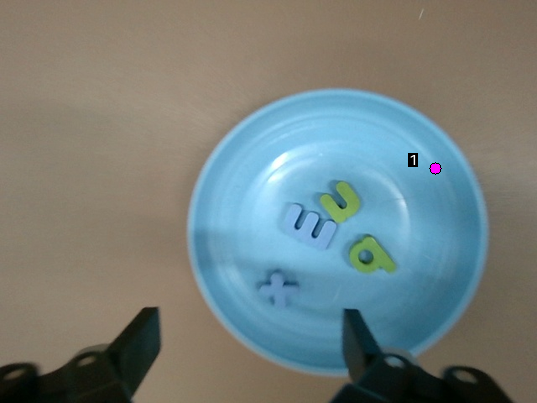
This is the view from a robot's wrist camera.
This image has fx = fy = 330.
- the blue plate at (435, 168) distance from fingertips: 15.7 centimetres.
